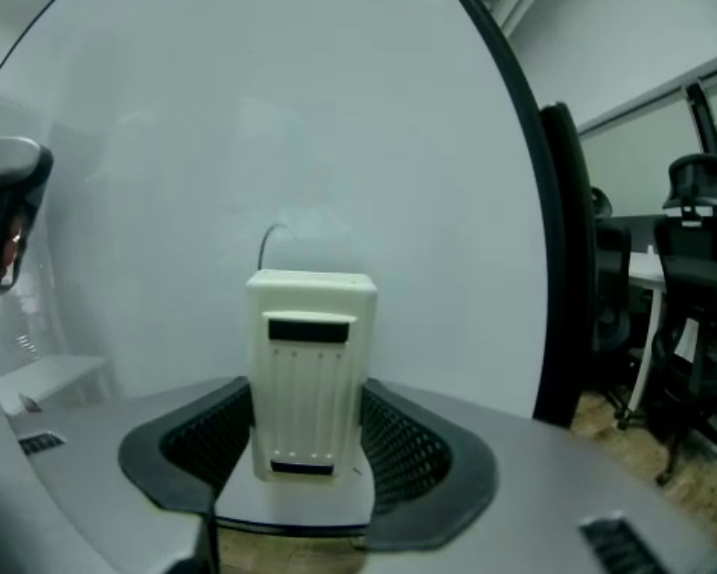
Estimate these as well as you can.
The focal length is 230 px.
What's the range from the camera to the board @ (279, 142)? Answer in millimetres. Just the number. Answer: 109
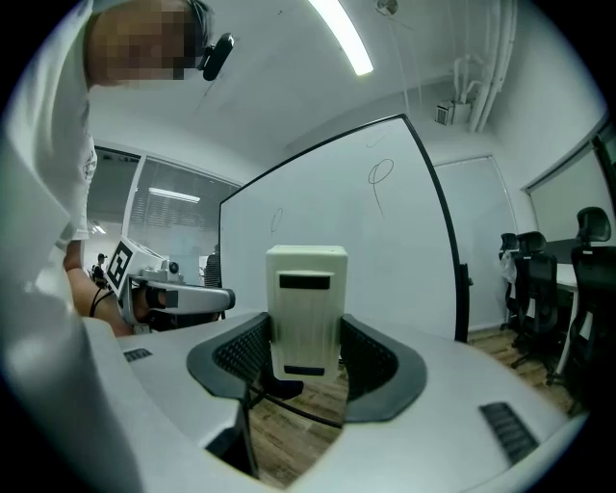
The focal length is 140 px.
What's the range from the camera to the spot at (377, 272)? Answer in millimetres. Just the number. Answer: 434
